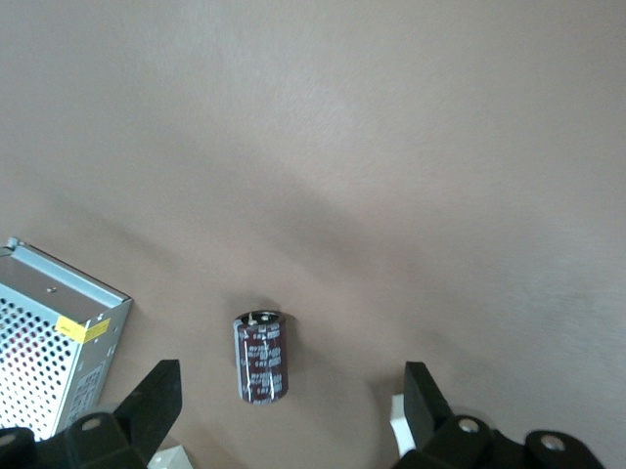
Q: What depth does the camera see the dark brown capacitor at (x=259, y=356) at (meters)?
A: The dark brown capacitor at (x=259, y=356) sits about 0.214 meters away.
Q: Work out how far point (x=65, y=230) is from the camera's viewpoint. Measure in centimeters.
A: Close to 25.0 centimeters.
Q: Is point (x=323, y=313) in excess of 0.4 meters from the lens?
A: no
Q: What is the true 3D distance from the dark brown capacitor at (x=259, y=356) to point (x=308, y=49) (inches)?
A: About 6.8 inches.
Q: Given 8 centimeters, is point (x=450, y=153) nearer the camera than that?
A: no
